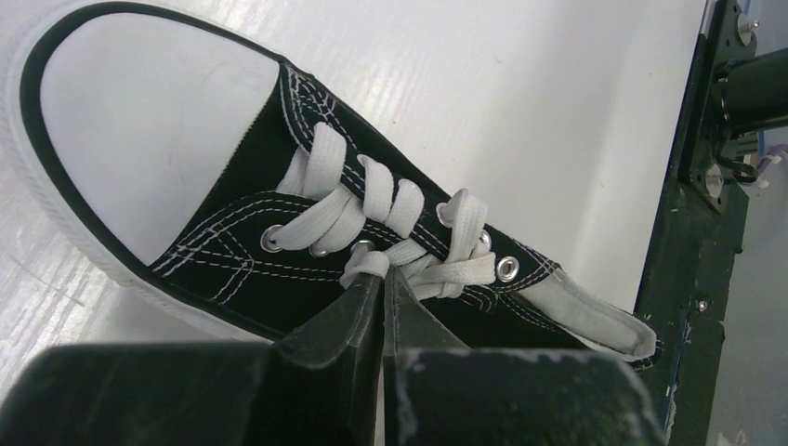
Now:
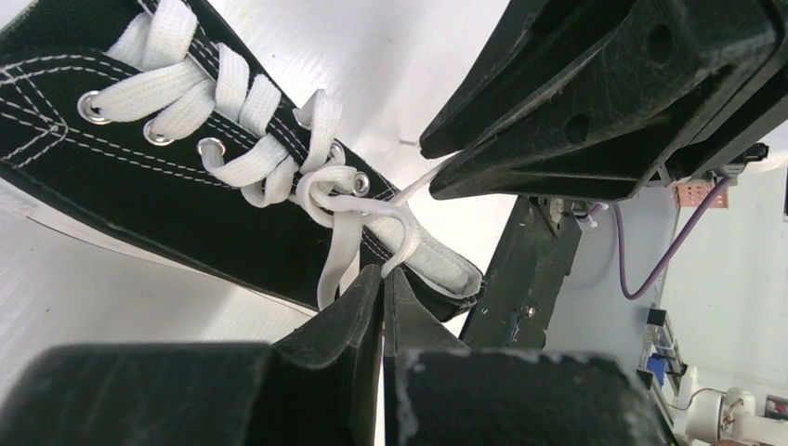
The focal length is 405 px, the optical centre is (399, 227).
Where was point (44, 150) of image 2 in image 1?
[238, 285]
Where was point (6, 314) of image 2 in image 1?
hidden
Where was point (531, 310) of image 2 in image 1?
[701, 304]
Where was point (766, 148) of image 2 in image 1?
out of view
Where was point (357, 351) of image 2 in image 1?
on the gripper
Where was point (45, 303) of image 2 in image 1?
hidden
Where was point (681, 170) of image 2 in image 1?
out of view
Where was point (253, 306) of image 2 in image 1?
hidden
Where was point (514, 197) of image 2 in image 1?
[662, 181]
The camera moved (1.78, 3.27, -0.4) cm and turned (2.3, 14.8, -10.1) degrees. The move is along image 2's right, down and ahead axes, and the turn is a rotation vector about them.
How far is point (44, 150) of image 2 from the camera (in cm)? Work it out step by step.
Match in image 1: (238, 285)
Lens distortion: small
Without the rotation = (238, 285) rotated by (-2.3, -14.8, 10.1) degrees = (87, 268)
Disparity in y = 268 - 150 = 118 px
Pixels from centre = 268 - 227 = 41 px
Depth = (focal length * move down - pixels from centre * move ahead) / disparity = (405 * 3.27 - 41 * (-0.4)) / 118 = (1324.35 - (-16.4)) / 118 = 1340.75 / 118 = 11.4 cm
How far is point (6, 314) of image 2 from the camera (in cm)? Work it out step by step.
Match in image 1: hidden, so can't triangulate
Estimated depth: about 12.9 cm
